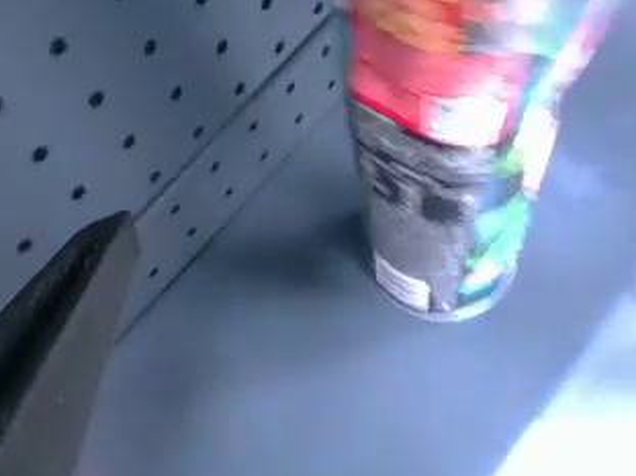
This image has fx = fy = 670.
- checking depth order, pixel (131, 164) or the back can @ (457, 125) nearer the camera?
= back can @ (457, 125)
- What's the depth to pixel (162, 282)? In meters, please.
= 0.302
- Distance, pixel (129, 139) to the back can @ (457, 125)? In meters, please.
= 0.137
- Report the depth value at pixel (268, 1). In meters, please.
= 0.268
